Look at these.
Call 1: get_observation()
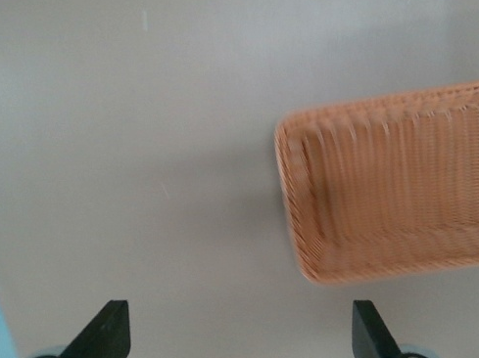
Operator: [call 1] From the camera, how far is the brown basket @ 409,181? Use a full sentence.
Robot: In camera coordinates, the brown basket @ 409,181 has a depth of 544 mm.
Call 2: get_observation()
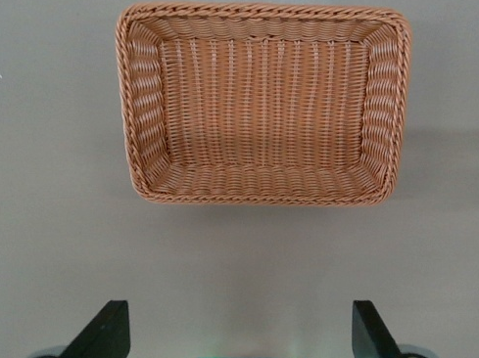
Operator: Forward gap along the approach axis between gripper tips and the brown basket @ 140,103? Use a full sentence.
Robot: The approach depth from the fingertips to the brown basket @ 140,103 is about 316 mm.
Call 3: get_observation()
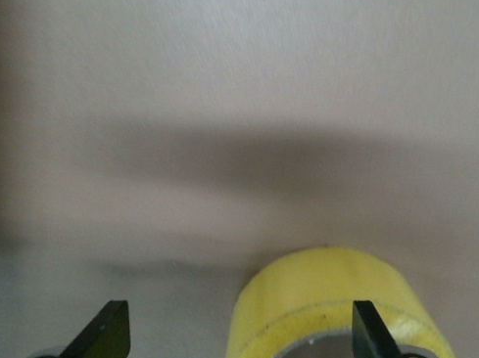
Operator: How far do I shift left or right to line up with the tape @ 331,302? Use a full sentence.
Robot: Measured left/right from the fingertips, the tape @ 331,302 sits 37 mm to the right.
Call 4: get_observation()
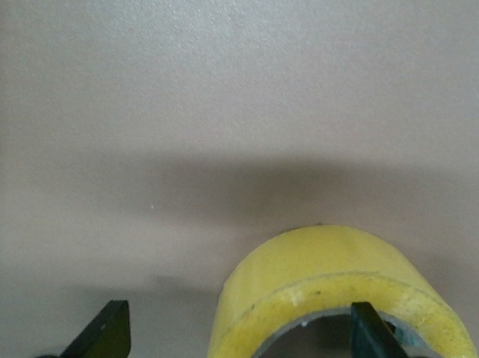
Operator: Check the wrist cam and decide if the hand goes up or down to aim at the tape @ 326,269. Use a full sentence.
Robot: For pointing at the tape @ 326,269, the required shift in the wrist image is up.
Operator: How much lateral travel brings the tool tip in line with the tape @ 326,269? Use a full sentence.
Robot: Lining my fingers up with the tape @ 326,269 takes a sideways move of 33 mm to the right.
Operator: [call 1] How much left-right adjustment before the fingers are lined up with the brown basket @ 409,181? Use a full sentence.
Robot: The left/right displacement of the brown basket @ 409,181 relative to the tool tip is 217 mm to the right.
